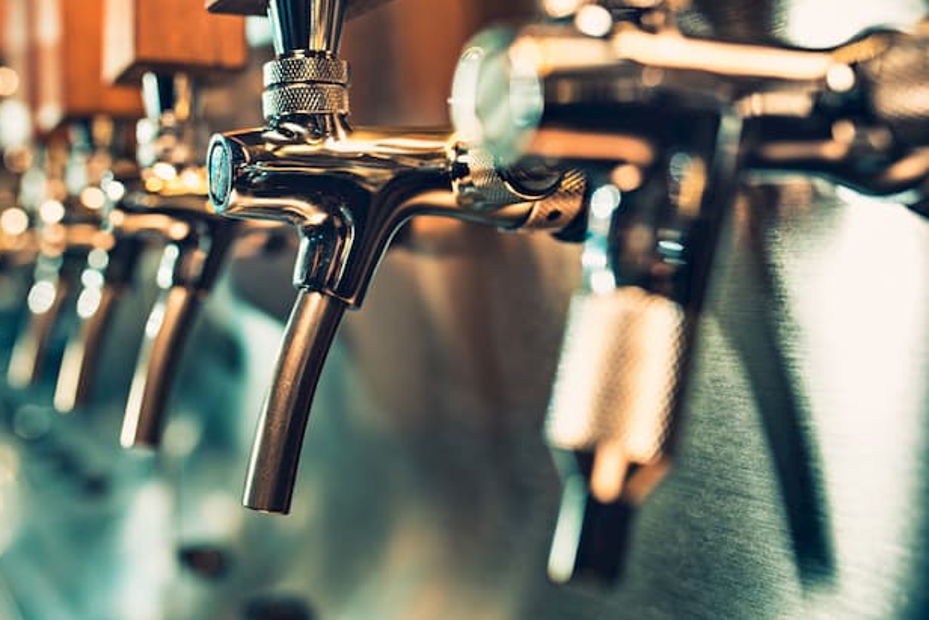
3D distance between the out-of-focus tap at x=634, y=177 and the tap spout at x=172, y=323 (cm) = 30.1
measured distance the knurled metal grip at x=619, y=374 to the spot at pixel x=379, y=71 (cm) = 39.2
depth excess of the tap spout at x=172, y=323 over the out-of-focus tap at x=634, y=177 (cm) = 26.8
camera proximity the tap nozzle at x=178, y=252 vs the threaded metal ring at x=305, y=71 = threaded metal ring
